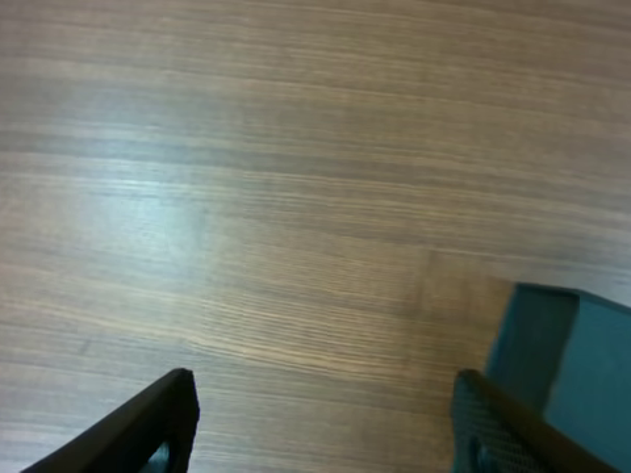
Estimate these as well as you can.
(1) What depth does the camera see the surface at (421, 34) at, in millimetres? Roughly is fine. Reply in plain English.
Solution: I'd estimate 315 mm.
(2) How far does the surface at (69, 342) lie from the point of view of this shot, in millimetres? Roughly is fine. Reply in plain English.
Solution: Approximately 311 mm.
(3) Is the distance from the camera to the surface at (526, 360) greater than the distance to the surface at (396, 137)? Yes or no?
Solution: No
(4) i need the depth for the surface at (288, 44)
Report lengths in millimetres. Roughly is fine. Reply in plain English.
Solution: 317 mm from the camera.
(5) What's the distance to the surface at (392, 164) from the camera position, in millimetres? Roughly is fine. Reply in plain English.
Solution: Maybe 311 mm.
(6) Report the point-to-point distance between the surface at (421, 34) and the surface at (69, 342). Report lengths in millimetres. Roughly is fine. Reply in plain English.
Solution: Roughly 343 mm in a straight line.
